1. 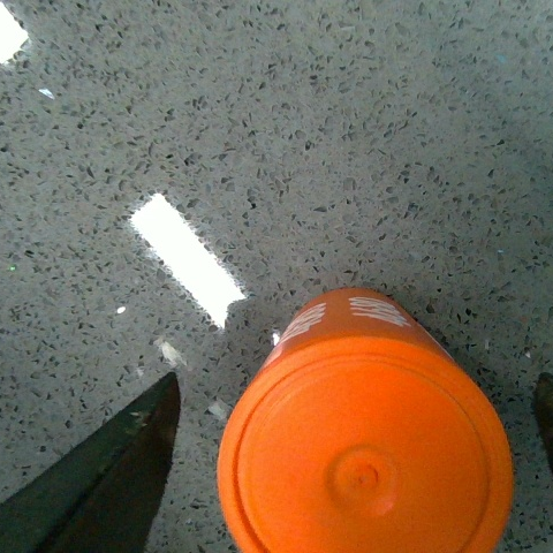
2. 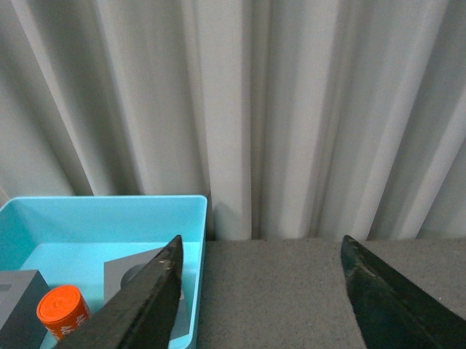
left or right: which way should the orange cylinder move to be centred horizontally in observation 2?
right
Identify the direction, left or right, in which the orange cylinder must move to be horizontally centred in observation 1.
left
